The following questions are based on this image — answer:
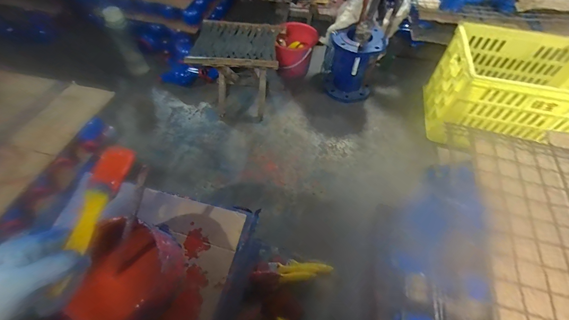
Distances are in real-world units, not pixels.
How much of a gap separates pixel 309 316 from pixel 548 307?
1.504 feet

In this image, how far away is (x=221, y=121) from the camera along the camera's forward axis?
3.508ft

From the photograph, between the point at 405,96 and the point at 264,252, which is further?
the point at 405,96

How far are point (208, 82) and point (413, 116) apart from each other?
0.868 metres

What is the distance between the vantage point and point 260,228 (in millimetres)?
825

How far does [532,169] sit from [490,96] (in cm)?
47.6

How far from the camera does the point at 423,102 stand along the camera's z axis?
1130 millimetres

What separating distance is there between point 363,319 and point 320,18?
1.529m

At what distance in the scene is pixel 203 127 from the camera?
1053 mm

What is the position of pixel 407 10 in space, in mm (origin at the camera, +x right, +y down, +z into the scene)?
(489, -597, 1059)

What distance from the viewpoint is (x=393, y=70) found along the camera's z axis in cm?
126.4

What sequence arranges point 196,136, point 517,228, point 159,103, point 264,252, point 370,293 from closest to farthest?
point 517,228
point 370,293
point 264,252
point 196,136
point 159,103

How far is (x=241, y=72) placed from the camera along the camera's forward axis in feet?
3.664

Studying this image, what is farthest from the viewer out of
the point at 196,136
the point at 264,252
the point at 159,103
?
the point at 159,103

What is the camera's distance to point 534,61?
38.84 inches

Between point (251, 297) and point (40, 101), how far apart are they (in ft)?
2.662

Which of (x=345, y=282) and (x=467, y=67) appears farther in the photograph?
(x=467, y=67)

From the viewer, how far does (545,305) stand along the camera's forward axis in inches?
13.52

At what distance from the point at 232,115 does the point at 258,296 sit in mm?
675

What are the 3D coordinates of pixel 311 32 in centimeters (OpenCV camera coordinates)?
(13.0, -62.0, 129.2)

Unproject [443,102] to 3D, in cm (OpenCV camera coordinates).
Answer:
(57.9, -21.0, 96.6)

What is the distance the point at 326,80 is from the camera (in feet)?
3.758

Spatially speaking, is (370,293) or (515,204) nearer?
(515,204)
